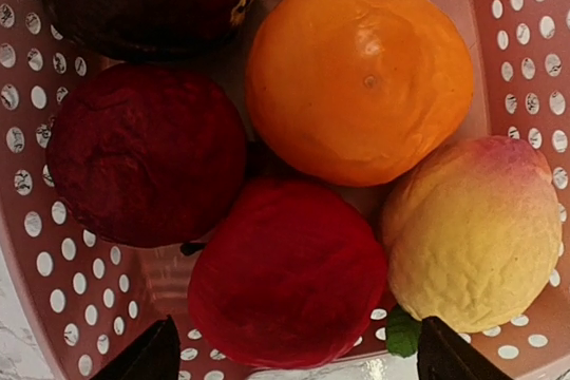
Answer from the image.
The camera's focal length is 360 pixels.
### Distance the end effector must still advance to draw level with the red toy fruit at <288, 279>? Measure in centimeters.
1.3 centimeters

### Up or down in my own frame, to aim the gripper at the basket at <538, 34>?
Up

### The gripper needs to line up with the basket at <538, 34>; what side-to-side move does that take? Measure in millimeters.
Right 96 millimeters

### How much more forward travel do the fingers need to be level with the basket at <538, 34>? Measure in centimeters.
6.1 centimeters

